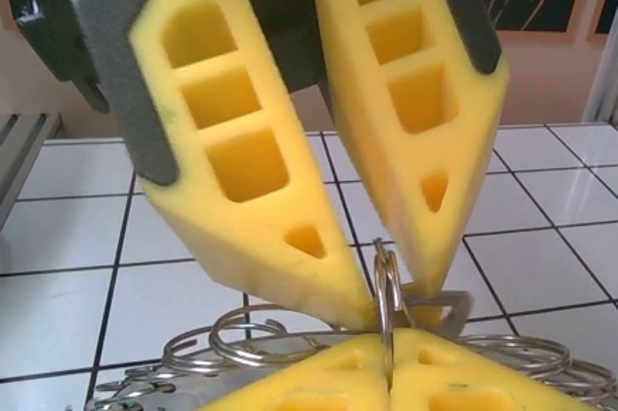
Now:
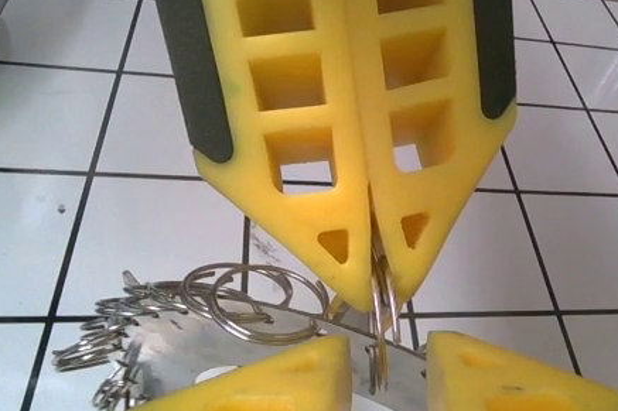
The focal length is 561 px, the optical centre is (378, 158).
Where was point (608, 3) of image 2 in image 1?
[554, 129]
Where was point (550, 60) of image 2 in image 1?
[512, 188]
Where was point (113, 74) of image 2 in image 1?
[110, 268]
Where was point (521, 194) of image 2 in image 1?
[510, 317]
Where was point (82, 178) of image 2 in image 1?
[87, 375]
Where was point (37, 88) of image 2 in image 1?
[39, 294]
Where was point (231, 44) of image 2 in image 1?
moved
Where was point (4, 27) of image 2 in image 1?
[5, 242]
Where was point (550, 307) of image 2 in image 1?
out of view
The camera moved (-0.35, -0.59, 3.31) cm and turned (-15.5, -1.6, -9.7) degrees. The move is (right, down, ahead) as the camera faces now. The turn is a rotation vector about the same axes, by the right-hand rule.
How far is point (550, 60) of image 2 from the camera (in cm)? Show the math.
Match in image 1: (512, 188)
Lens distortion: small
With the camera's turn undone = (512, 188) rotated by (15.5, 1.6, 9.7) degrees = (537, 59)
Disparity in x = 537 - 550 = -13 px
Pixels from centre = 537 - 378 = 159 px
Depth = (focal length * move right - pixels from centre * move ahead) / disparity = (561 * (-0.35) - 159 * 3.31) / (-13) = (-196.35 - 526.29) / (-13) = -722.64 / (-13) = 55.6 cm
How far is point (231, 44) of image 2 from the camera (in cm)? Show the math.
Match in image 1: it moved, so can't triangulate
Depth ≈ 8.0 cm
